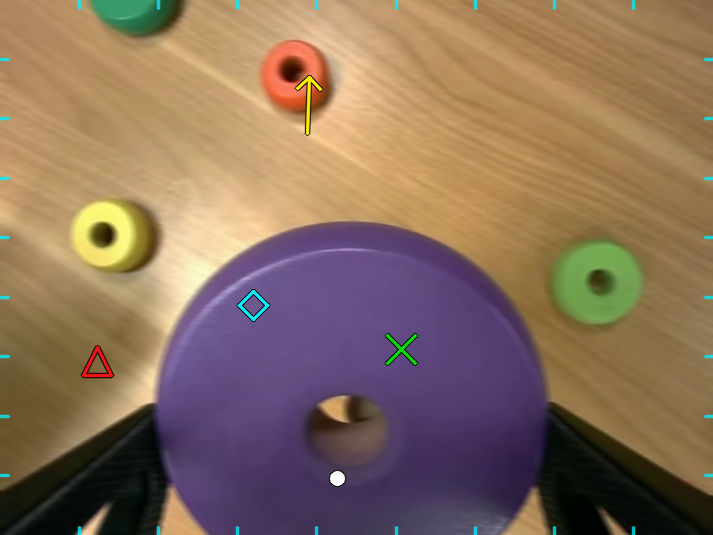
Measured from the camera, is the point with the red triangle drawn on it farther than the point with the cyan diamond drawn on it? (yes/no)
Yes.
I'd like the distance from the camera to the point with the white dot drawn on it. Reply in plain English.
It's about 3.3 in away.
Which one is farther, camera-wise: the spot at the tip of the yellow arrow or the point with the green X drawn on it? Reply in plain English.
The spot at the tip of the yellow arrow lies farther out.
